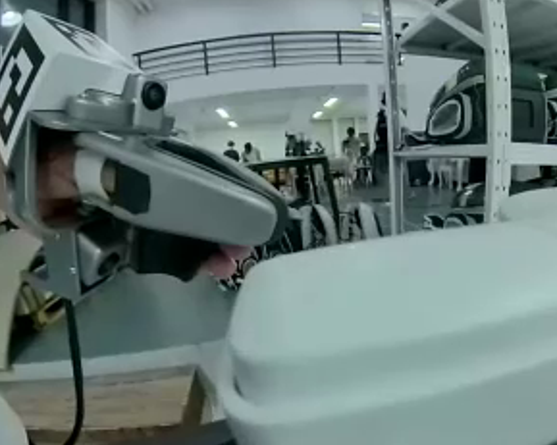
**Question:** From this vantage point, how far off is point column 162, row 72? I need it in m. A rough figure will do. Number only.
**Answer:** 6.26

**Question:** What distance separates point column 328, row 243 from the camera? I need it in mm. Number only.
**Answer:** 1844

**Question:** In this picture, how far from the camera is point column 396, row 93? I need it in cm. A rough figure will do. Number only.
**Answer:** 104

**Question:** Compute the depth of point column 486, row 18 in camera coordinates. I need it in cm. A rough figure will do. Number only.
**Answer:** 48

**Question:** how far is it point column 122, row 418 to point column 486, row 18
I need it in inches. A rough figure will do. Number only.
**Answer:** 67

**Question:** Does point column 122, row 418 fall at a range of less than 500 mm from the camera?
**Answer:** no

